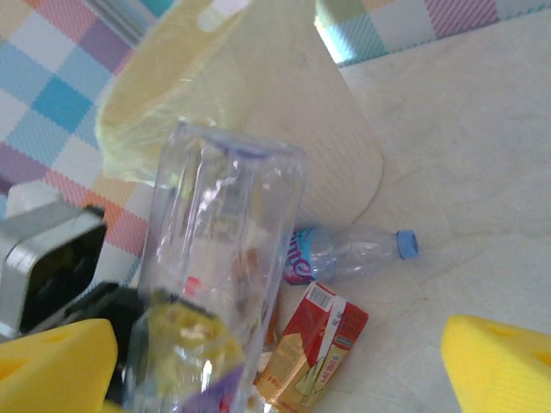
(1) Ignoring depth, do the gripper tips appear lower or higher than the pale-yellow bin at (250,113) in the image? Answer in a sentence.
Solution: The gripper tips are lower in the image.
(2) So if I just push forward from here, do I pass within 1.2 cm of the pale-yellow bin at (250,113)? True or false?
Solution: False
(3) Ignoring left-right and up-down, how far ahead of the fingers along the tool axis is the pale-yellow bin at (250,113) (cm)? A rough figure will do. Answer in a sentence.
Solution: I'd say 24 cm.
